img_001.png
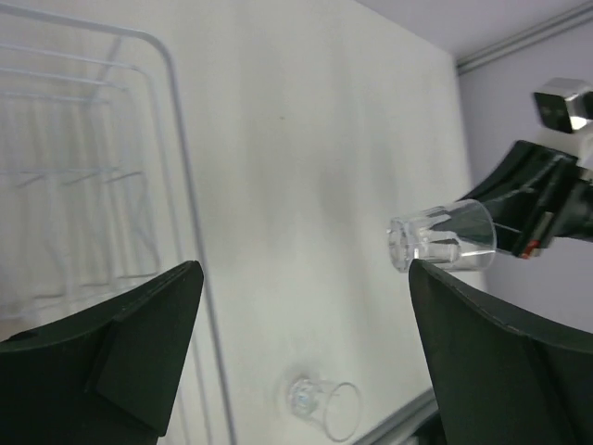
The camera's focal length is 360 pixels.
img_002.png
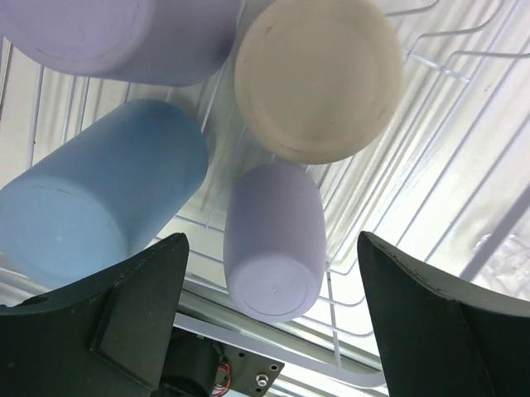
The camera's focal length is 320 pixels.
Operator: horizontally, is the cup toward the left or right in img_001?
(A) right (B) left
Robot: (A) right
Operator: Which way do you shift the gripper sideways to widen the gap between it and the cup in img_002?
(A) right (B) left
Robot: (A) right
